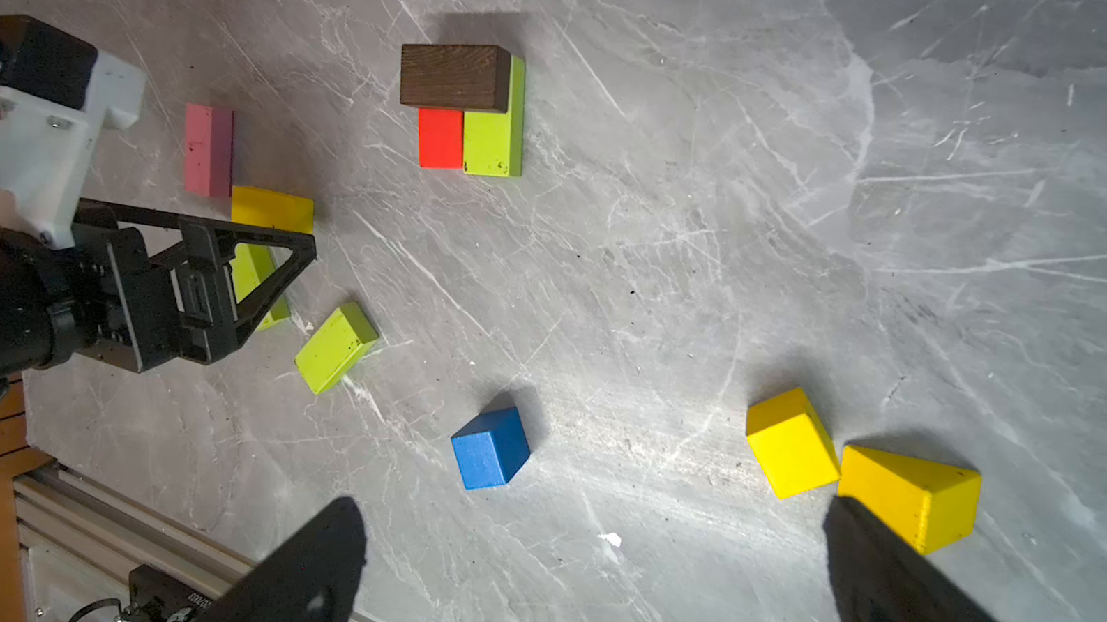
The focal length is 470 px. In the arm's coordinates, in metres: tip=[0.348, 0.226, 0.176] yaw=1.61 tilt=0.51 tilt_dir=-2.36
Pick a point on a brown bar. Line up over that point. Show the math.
Brown bar: at (451, 76)
Going straight down, the gripper lands at: (697, 326)
Offset right in the picture ≈ -0.123 m
Offset up in the picture ≈ 0.122 m
Picture right, in the arm's axes = (cos(yaw), sin(yaw)) = (cos(1.61), sin(1.61)) = (-0.039, 0.999)
Picture up, in the arm's axes = (-sin(yaw), cos(yaw)) = (-0.999, -0.039)
Move = offset right · picture right + offset up · picture up = -0.123 · (-0.039, 0.999) + 0.122 · (-0.999, -0.039) = (-0.117, -0.128) m
Target = tip + move = (0.348, 0.226) + (-0.117, -0.128) = (0.231, 0.098) m
Distance to move = √((-0.117)² + (-0.128)²) = 0.173 m
Lined up to begin with (within 0.02 m)? 0.173 ≥ 0.02, so no
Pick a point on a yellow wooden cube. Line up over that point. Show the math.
Yellow wooden cube: at (786, 433)
Going straight down, the gripper lands at: (697, 326)
Offset right in the picture ≈ 0.044 m
Offset up in the picture ≈ -0.035 m
Picture right, in the arm's axes = (cos(yaw), sin(yaw)) = (cos(1.61), sin(1.61)) = (-0.039, 0.999)
Picture up, in the arm's axes = (-sin(yaw), cos(yaw)) = (-0.999, -0.039)
Move = offset right · picture right + offset up · picture up = 0.044 · (-0.039, 0.999) + (-0.035) · (-0.999, -0.039) = (0.033, 0.045) m
Target = tip + move = (0.348, 0.226) + (0.033, 0.045) = (0.381, 0.271) m
Distance to move = √(0.033² + 0.045²) = 0.056 m
Lined up to begin with (within 0.02 m)? 0.056 ≥ 0.02, so no
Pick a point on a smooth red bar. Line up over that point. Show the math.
Smooth red bar: at (437, 122)
Going straight down, the gripper lands at: (697, 326)
Offset right in the picture ≈ -0.145 m
Offset up in the picture ≈ 0.104 m
Picture right, in the arm's axes = (cos(yaw), sin(yaw)) = (cos(1.61), sin(1.61)) = (-0.039, 0.999)
Picture up, in the arm's axes = (-sin(yaw), cos(yaw)) = (-0.999, -0.039)
Move = offset right · picture right + offset up · picture up = -0.145 · (-0.039, 0.999) + 0.104 · (-0.999, -0.039) = (-0.098, -0.149) m
Target = tip + move = (0.348, 0.226) + (-0.098, -0.149) = (0.250, 0.077) m
Distance to move = √((-0.098)² + (-0.149)²) = 0.178 m
Lined up to begin with (within 0.02 m)? 0.178 ≥ 0.02, so no
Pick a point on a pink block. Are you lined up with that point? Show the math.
Pink block: at (210, 122)
Going straight down, the gripper lands at: (697, 326)
Offset right in the picture ≈ -0.337 m
Offset up in the picture ≈ 0.114 m
Picture right, in the arm's axes = (cos(yaw), sin(yaw)) = (cos(1.61), sin(1.61)) = (-0.039, 0.999)
Picture up, in the arm's axes = (-sin(yaw), cos(yaw)) = (-0.999, -0.039)
Move = offset right · picture right + offset up · picture up = -0.337 · (-0.039, 0.999) + 0.114 · (-0.999, -0.039) = (-0.101, -0.341) m
Target = tip + move = (0.348, 0.226) + (-0.101, -0.341) = (0.247, -0.115) m
Distance to move = √((-0.101)² + (-0.341)²) = 0.356 m
Lined up (within 0.02 m)? 0.356 ≥ 0.02, so no
